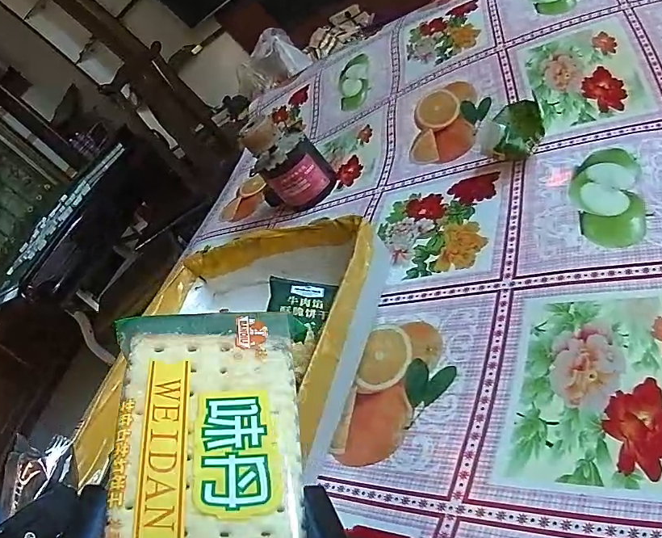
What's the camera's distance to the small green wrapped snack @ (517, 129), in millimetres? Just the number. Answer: 294
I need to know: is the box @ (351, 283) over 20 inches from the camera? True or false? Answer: False
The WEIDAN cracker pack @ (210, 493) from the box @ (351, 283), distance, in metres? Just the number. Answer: 0.186
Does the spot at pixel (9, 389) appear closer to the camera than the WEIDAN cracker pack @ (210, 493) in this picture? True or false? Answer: False
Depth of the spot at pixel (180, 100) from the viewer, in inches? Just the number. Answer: 63.7
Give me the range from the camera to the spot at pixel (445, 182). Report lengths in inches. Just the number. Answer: 13.9
